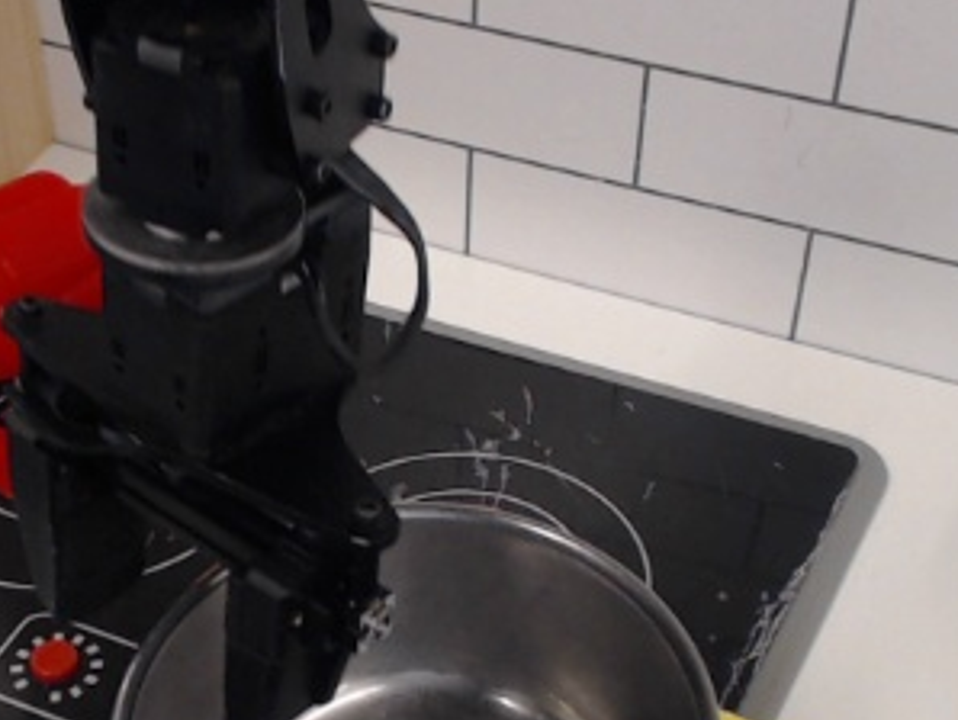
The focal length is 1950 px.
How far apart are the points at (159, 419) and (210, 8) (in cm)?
7.6
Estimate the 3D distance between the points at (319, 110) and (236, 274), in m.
0.031
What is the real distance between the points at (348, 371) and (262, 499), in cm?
4.1
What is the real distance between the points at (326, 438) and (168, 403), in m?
0.031
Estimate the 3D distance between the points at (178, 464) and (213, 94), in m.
0.076
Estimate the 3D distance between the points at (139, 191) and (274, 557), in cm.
7.5
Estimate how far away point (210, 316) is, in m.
0.344
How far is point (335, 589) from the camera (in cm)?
36.6
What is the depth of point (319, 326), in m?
0.370
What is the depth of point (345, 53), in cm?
33.0
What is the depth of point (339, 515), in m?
0.354
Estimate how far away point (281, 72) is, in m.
0.312
